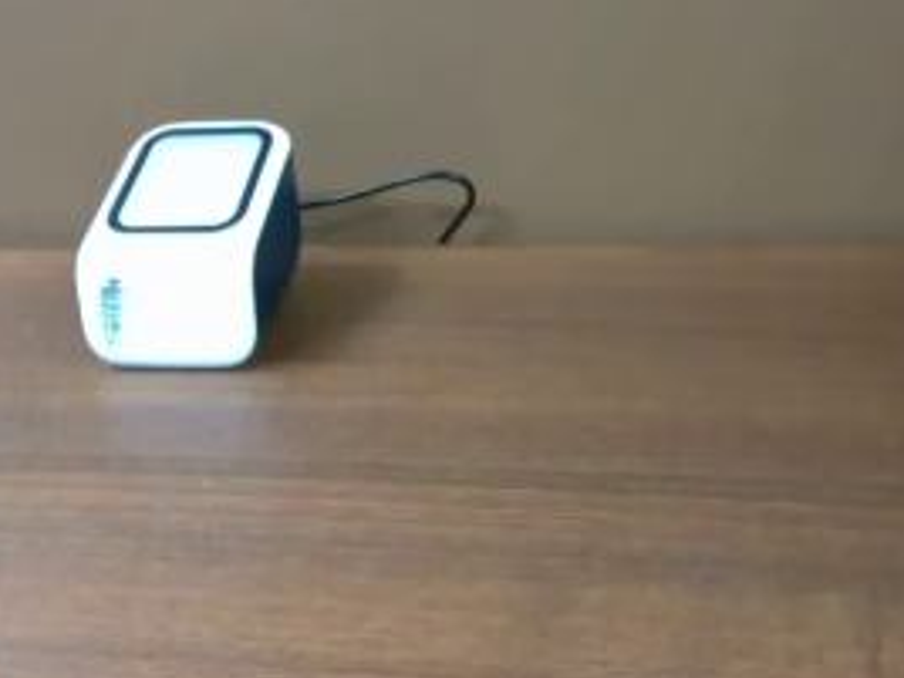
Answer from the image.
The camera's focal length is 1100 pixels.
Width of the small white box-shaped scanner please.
The small white box-shaped scanner is approximately 10.3 cm in width.
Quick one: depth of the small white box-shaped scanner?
Seen from the camera, the small white box-shaped scanner lies at a depth of 51.2 cm.
